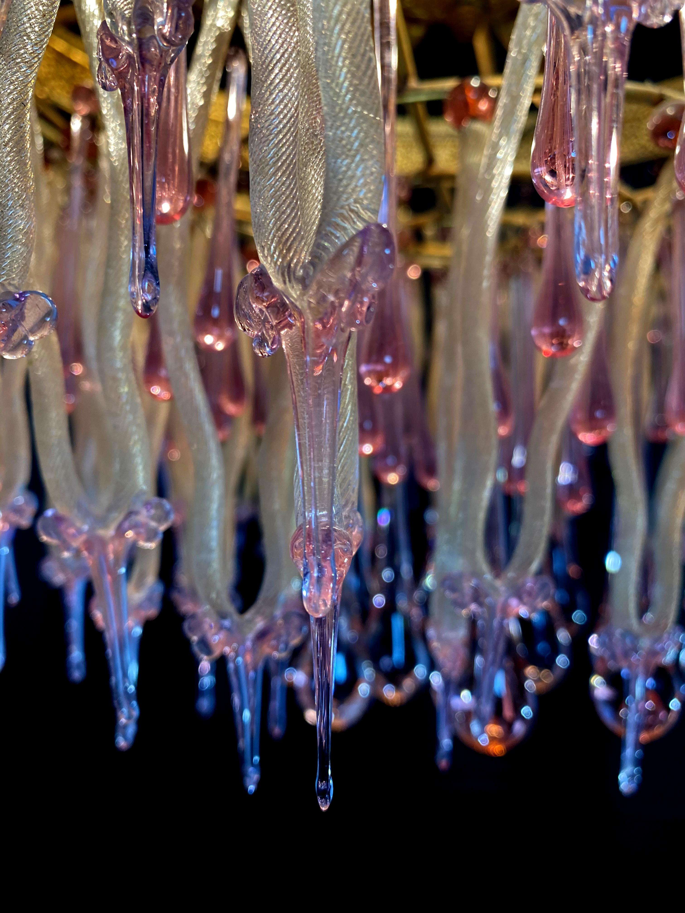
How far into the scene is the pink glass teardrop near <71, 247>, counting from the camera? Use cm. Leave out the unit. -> 94.5
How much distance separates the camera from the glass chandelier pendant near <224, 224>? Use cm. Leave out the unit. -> 82.4
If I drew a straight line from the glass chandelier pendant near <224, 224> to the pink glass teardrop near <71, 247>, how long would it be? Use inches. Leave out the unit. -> 6.5
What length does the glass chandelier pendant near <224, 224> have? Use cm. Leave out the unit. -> 17.6
